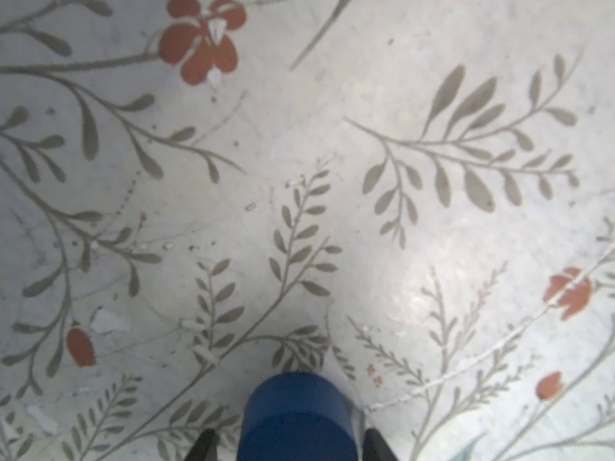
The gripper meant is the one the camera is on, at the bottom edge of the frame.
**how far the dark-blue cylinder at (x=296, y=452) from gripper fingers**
1 cm

